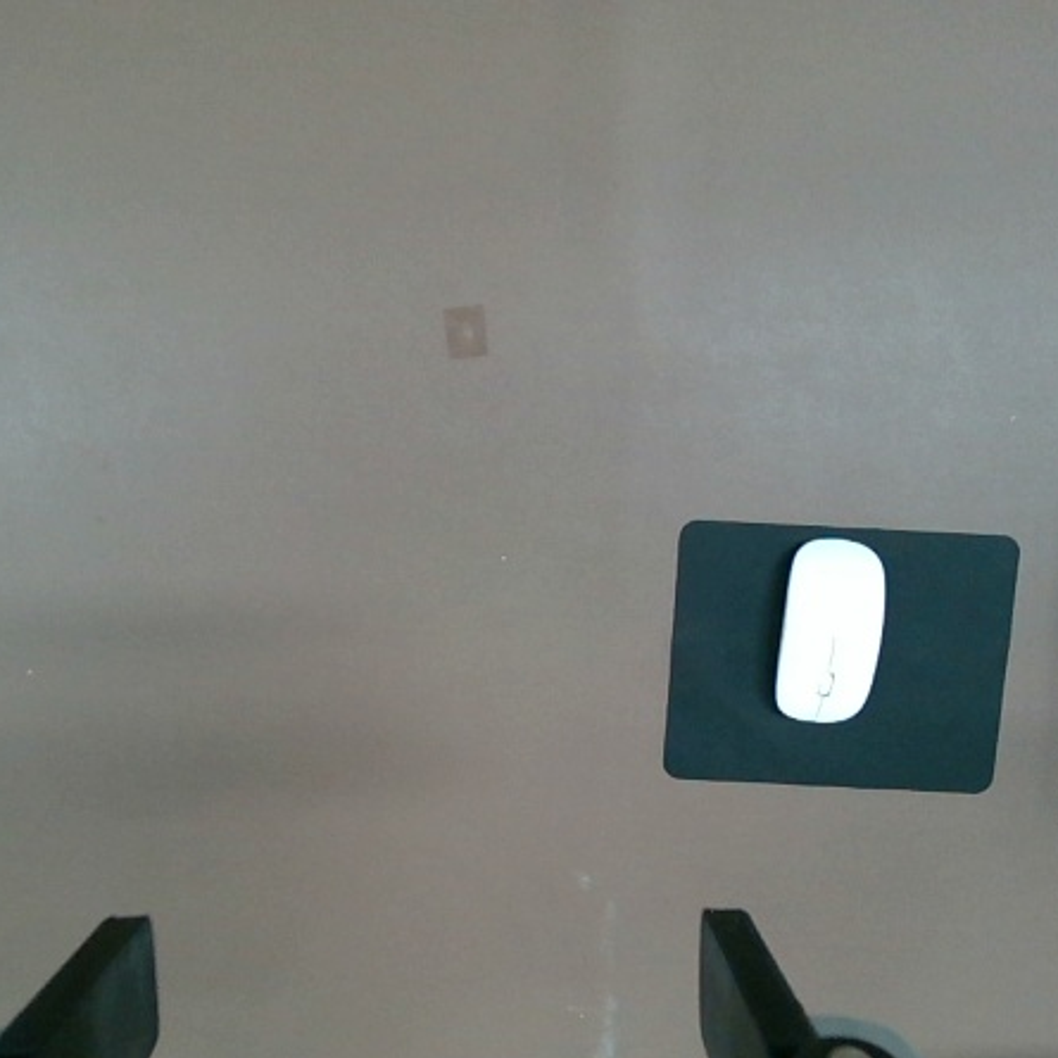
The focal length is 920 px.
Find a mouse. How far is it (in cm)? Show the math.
Location: (833, 605)
Edge pixels: (820, 721), (844, 540)
Span in pixels = √((844 − 820)² + (721 − 540)²) = 183 px
Actual span ≈ 11.1 cm
Distance from the camera = focal length × actual span / span in pixels = 920 × 11.1 / 183 = 55.8 cm
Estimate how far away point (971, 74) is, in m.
0.520
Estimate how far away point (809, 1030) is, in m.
0.117
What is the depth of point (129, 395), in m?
0.557
